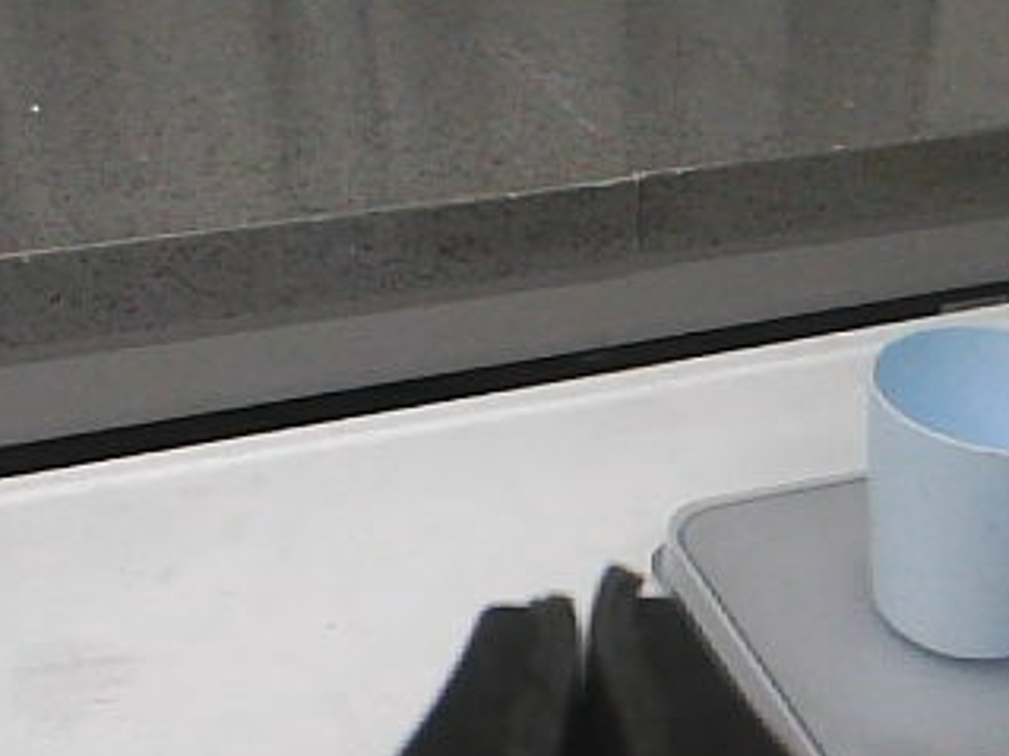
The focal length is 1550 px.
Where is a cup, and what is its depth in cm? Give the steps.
Position in the image: (1001, 422)
Edges: (999, 327), (999, 656)
Span in the image = 656 - 327 = 329 px
True span ≈ 10.1 cm
Distance from the camera = focal length × true span / span in the image = 1550 × 10.1 / 329 = 47.6 cm
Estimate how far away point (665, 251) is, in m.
0.681
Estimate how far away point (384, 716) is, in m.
0.504
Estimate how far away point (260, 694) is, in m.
0.512
